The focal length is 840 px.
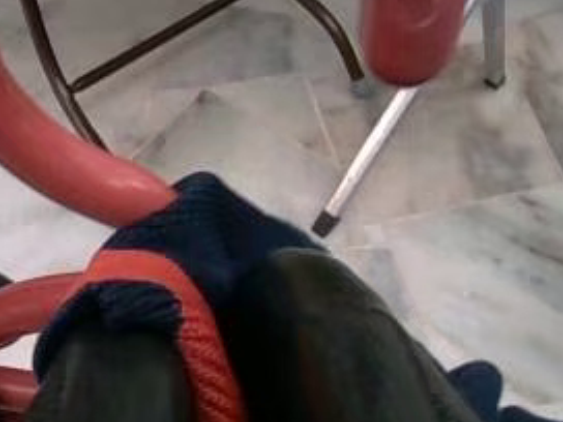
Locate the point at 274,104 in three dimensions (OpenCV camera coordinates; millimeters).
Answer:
(-14, -152, 1243)

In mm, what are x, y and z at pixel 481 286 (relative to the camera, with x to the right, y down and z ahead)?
(247, 98, 1110)

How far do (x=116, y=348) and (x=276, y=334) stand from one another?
1.5 centimetres

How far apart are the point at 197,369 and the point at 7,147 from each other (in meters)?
0.031

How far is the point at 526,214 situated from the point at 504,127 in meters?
0.164

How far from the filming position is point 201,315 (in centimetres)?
7.3

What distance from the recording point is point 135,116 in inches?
46.07

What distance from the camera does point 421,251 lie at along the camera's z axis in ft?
3.698

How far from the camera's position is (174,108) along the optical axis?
119.8 centimetres

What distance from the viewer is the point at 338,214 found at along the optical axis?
1.090 m

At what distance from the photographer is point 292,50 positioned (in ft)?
4.349

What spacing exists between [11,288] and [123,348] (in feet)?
0.169

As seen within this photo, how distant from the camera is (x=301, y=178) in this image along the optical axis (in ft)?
3.806

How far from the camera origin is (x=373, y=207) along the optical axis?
3.799ft

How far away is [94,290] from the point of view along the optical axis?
0.071 metres

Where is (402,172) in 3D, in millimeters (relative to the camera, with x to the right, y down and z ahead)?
(163, -50, 1210)
